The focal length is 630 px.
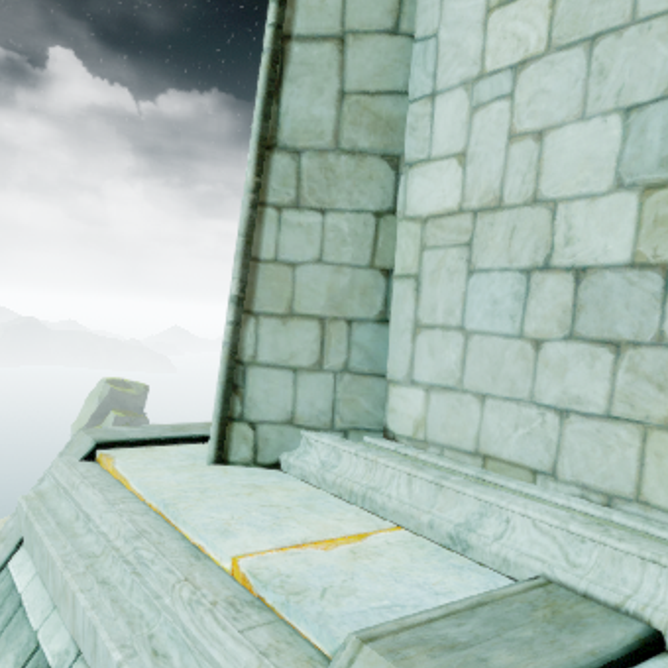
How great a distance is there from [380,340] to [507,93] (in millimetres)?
1650

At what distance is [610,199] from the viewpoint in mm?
2992

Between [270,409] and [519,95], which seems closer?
[519,95]

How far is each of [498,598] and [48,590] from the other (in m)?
2.85

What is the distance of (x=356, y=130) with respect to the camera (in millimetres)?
4352

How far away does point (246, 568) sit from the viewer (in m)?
2.66

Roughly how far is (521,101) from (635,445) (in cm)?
190

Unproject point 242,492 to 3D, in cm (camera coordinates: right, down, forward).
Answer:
(-57, 101, 386)

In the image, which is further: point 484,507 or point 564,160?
point 564,160

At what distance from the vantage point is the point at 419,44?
4.23m

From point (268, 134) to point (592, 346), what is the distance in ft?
8.53

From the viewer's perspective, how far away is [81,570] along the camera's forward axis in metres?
3.37

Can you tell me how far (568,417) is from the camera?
10.1 feet

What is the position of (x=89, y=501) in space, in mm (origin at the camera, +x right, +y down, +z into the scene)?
(-1525, 1070, 3905)

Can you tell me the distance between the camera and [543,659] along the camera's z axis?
1864mm

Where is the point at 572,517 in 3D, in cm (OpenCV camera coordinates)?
(107, 82, 266)

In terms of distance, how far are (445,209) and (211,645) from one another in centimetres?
278

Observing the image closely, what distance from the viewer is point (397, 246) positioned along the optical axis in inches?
169

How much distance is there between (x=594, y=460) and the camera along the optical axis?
2945 millimetres

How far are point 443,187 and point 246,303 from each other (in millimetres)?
1544

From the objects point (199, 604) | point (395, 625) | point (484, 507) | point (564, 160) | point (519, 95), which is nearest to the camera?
point (395, 625)

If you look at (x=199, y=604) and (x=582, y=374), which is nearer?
(x=199, y=604)

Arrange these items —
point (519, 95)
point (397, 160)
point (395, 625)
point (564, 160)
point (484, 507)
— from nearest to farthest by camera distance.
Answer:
point (395, 625), point (484, 507), point (564, 160), point (519, 95), point (397, 160)
